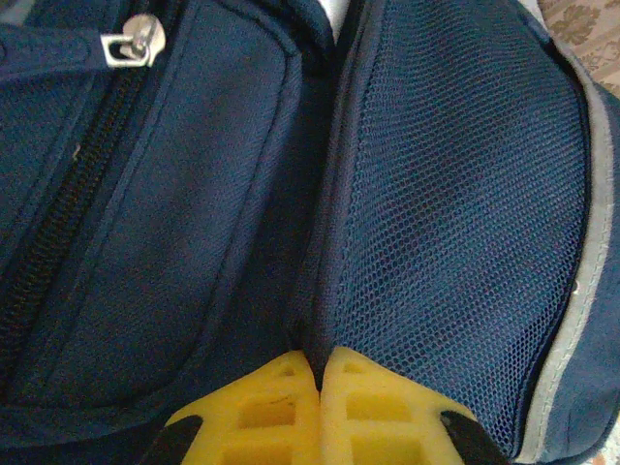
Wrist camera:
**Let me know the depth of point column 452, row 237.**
about 0.110 m

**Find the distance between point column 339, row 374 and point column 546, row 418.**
about 0.091 m

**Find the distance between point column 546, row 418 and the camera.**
about 0.123 m

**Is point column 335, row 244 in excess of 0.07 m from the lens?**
yep

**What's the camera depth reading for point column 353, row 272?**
about 0.095 m

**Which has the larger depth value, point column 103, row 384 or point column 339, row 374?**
point column 103, row 384

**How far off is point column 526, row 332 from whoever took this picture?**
about 0.121 m

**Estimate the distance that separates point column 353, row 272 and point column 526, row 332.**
about 0.068 m

